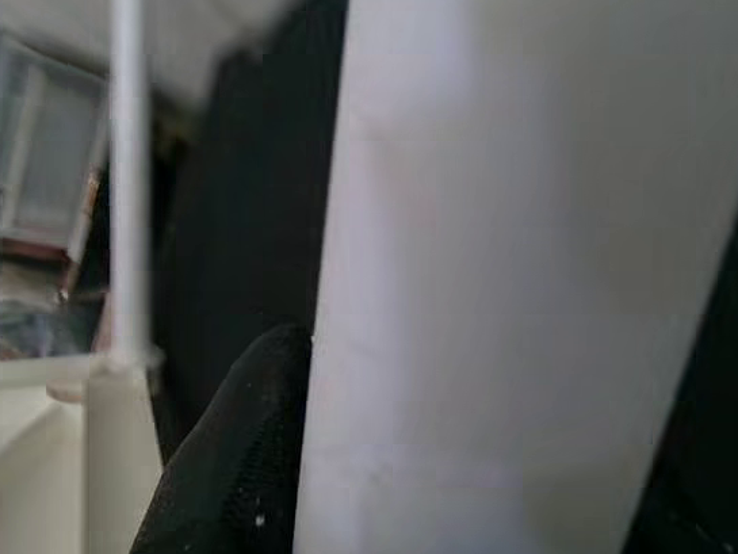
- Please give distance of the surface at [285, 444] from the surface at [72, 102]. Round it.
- 101 cm
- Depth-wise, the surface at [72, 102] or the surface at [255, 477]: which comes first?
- the surface at [255, 477]
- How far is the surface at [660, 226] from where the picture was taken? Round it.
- 5 cm
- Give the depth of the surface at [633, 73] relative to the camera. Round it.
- 5 cm
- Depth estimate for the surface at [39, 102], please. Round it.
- 88 cm
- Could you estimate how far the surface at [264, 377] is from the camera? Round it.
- 7 cm
